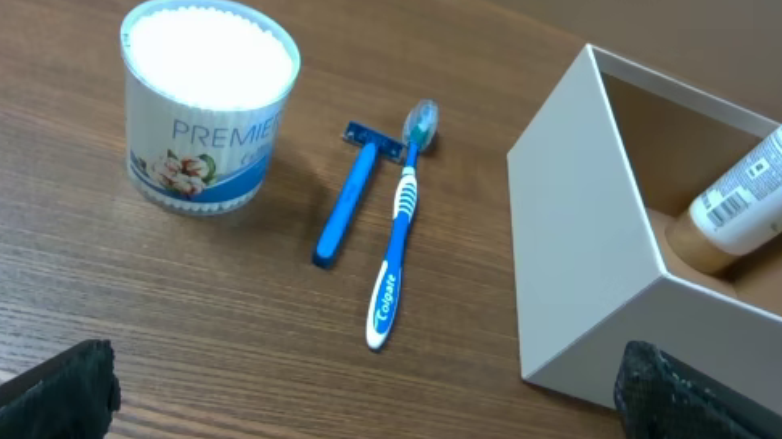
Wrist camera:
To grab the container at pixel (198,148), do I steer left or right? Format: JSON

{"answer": "left"}

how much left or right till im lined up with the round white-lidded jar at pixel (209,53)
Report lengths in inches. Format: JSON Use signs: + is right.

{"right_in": -2.9}

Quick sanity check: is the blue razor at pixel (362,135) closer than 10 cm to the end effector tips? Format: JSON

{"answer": false}

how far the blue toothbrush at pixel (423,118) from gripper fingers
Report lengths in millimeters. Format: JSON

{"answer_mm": 281}

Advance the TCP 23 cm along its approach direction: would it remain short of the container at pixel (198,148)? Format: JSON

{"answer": false}

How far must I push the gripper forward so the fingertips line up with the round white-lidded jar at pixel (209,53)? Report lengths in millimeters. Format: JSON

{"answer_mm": 171}

